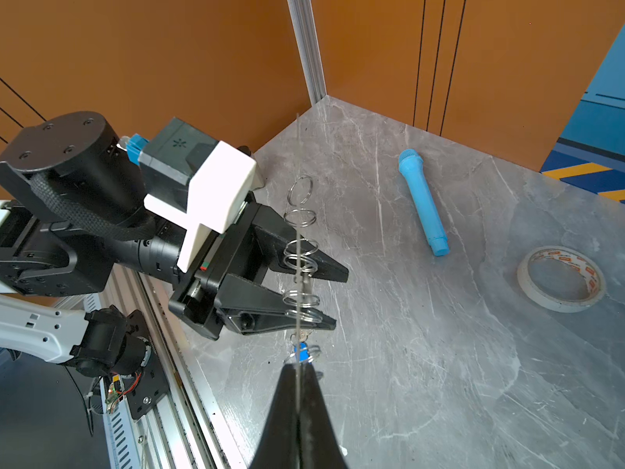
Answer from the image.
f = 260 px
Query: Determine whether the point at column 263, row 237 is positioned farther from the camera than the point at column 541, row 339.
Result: No
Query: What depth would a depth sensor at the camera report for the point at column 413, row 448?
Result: 36.1 cm
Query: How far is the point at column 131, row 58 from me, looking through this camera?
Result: 50.7 cm
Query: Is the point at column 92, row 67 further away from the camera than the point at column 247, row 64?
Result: No
